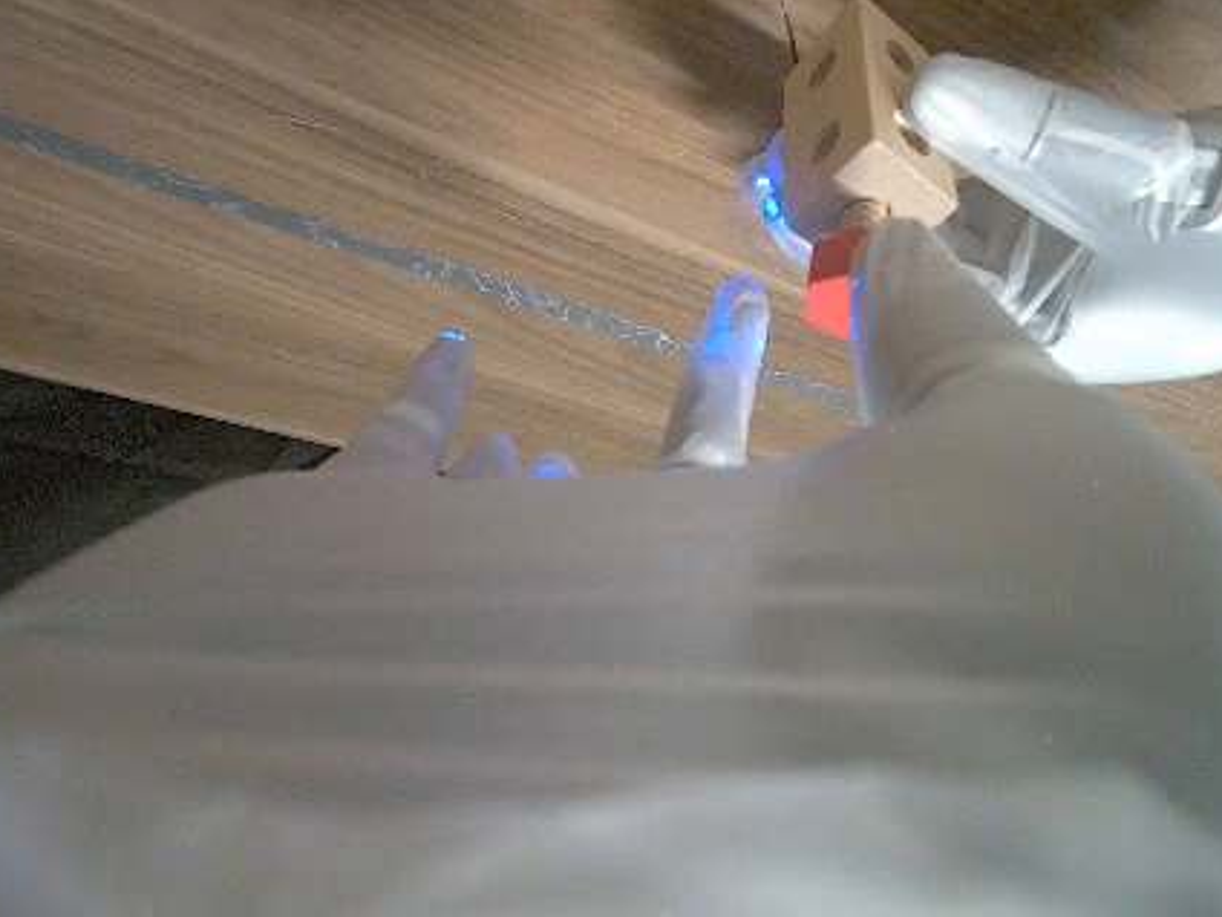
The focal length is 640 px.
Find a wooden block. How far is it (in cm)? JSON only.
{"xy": [854, 154], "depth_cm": 16.2}
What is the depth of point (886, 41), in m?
0.173
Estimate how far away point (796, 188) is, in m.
0.183
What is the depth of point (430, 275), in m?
0.380
